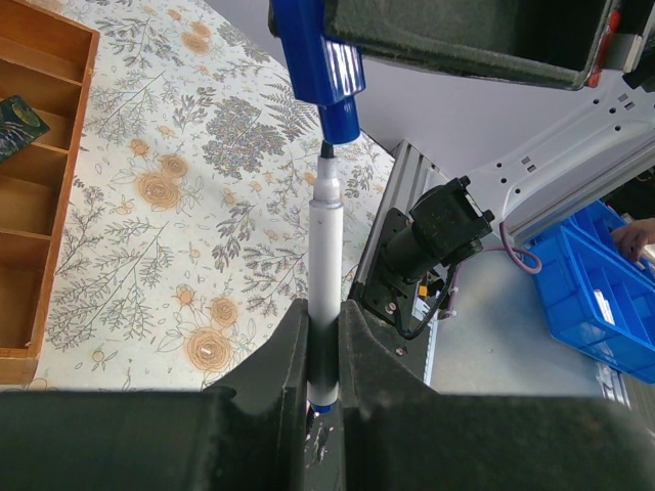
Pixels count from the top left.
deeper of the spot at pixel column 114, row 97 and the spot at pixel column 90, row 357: spot at pixel column 114, row 97
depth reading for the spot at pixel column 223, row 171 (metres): 0.51
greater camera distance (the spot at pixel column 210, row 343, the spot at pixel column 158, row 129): spot at pixel column 158, row 129
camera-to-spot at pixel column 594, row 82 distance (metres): 0.13
